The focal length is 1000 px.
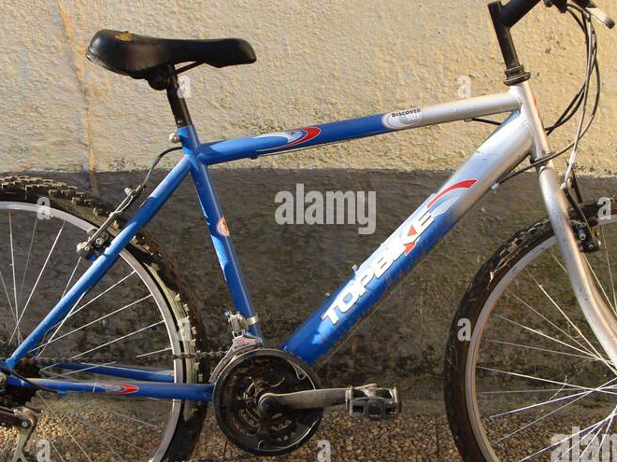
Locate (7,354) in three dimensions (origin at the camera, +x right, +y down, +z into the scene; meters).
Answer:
(-0.84, 0.35, 2.81)

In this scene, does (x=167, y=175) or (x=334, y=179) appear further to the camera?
(x=334, y=179)

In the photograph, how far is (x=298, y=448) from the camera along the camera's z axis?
9.72 ft

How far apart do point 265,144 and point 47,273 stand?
49.0 inches

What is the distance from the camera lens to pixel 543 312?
3468mm

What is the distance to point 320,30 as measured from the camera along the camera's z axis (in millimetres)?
3312

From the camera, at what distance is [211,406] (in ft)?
9.27

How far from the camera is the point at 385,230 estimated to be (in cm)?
344

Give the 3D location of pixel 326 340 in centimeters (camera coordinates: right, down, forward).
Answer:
(5, 30, 277)

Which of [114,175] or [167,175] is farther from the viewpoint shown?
[114,175]

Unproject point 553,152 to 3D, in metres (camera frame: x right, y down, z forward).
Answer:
(0.65, -0.21, 2.65)

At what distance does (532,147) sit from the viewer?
268 cm

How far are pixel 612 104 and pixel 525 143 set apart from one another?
0.79 meters

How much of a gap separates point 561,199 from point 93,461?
5.71ft

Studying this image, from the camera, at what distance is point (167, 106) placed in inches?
135

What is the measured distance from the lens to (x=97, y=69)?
3.39m

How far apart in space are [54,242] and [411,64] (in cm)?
128

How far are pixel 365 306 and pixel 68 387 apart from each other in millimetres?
850

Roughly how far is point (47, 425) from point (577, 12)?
2.22 meters

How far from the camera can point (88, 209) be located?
9.05 ft

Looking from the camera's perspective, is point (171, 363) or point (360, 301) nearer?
point (360, 301)
